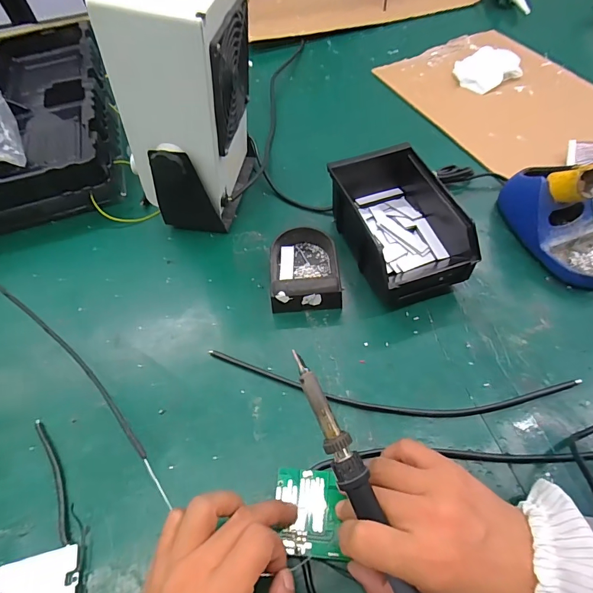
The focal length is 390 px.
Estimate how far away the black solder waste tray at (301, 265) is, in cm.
43.7
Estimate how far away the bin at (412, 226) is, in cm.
44.1
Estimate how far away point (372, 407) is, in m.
0.360
